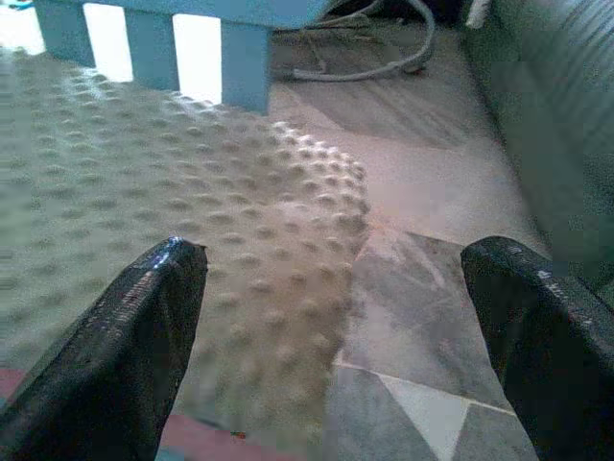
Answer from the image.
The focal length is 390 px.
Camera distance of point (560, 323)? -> Point (560, 323) sits about 66 millimetres away.
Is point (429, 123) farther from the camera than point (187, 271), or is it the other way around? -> Point (429, 123) is deeper.
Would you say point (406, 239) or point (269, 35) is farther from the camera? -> Point (406, 239), it's more distant.
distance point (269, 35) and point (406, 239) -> I get 541 millimetres.
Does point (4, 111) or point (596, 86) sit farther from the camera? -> Point (596, 86) is the more distant one.
